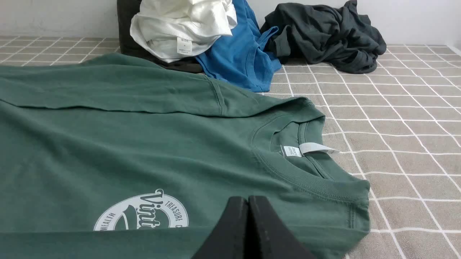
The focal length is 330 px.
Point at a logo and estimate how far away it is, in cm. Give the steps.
Position in the image: (151, 210)
Edge pixels: (105, 211), (184, 207)
Span in the image = sqrt((184 - 105)^2 + (211 - 207)^2) = 79 px
True span: about 7.4 cm
Distance = focal length * true span / span in the image = 330 * 7.4 / 79 = 30.9 cm
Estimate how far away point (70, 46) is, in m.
0.707
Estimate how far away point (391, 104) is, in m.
0.501
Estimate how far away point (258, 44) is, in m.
0.589
